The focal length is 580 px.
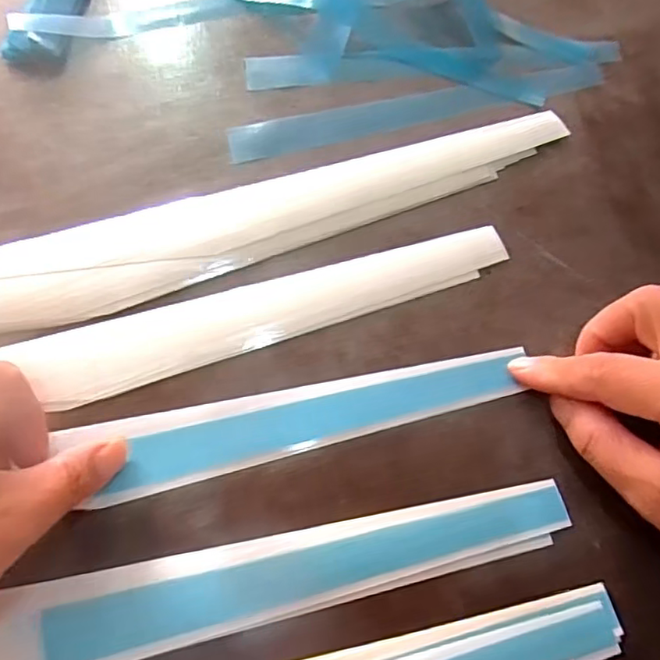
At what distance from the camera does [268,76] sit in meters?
0.32

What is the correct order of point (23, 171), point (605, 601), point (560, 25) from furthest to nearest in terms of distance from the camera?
point (560, 25)
point (23, 171)
point (605, 601)

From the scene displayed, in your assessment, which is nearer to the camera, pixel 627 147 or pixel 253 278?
pixel 253 278

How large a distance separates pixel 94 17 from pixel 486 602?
14.12 inches

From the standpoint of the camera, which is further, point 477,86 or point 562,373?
point 477,86

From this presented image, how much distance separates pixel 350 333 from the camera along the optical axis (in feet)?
0.89

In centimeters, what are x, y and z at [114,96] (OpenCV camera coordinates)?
(-11.6, -12.6, 31.4)

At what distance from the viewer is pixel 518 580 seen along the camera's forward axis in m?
0.24

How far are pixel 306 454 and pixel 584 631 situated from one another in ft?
0.43

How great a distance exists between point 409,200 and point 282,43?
12.3 cm

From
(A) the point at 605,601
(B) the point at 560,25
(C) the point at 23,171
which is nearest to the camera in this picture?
(A) the point at 605,601

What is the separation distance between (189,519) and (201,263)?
11.4 centimetres

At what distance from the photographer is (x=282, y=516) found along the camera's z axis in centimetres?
24.7

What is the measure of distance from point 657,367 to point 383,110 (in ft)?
0.62

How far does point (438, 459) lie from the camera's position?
25.7 cm

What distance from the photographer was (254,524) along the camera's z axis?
24.4cm

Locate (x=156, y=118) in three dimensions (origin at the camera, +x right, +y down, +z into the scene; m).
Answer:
(-0.092, -0.112, 0.310)

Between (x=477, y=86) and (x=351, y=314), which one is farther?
(x=477, y=86)

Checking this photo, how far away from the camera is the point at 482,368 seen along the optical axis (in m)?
0.27

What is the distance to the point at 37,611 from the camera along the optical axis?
0.23 m

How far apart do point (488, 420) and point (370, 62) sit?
0.683 ft

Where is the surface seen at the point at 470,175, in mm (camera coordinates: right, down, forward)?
(71, -79, 297)

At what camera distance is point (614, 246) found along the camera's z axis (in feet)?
0.96
